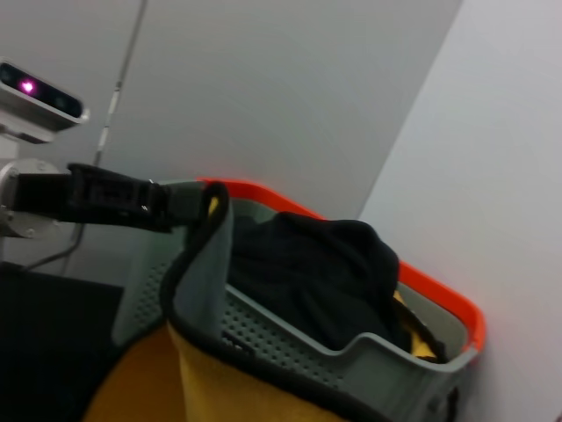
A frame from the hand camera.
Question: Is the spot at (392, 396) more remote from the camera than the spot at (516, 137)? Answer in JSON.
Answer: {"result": false}

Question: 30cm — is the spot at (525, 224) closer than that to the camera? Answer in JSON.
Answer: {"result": false}

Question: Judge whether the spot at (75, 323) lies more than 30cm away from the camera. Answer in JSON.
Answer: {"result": true}

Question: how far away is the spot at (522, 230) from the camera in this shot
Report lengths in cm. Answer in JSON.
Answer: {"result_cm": 61}

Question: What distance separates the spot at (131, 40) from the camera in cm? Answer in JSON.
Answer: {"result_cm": 58}

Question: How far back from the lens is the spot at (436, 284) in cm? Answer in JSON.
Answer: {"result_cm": 67}

